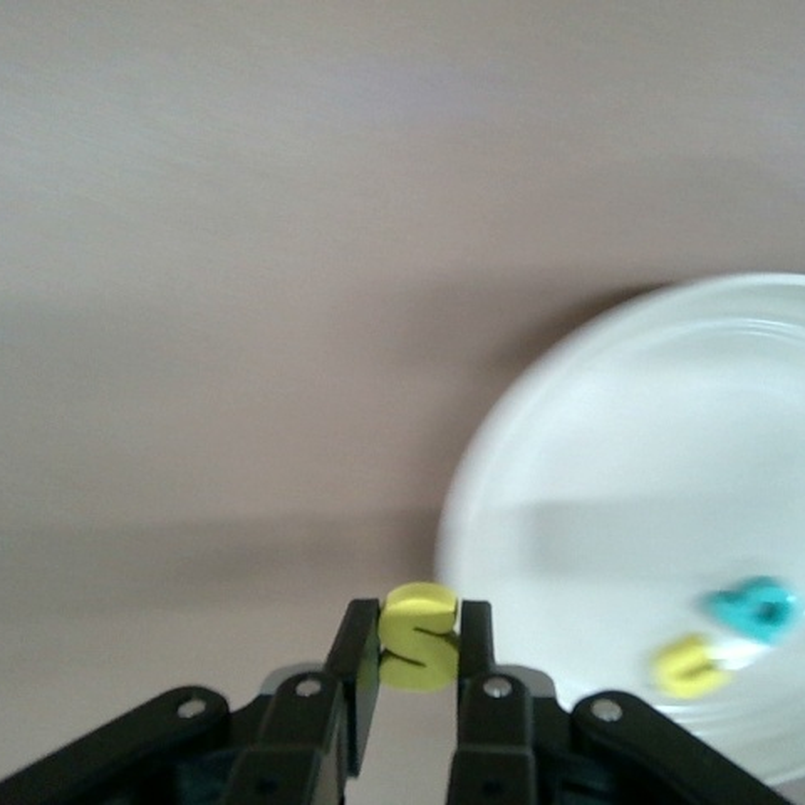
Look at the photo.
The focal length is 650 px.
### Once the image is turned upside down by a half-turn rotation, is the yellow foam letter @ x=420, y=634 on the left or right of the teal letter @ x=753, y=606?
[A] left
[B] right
B

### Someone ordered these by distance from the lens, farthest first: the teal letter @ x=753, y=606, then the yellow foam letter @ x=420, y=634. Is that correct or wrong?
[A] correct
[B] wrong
A

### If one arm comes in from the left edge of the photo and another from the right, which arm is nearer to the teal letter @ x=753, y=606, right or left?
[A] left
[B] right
B

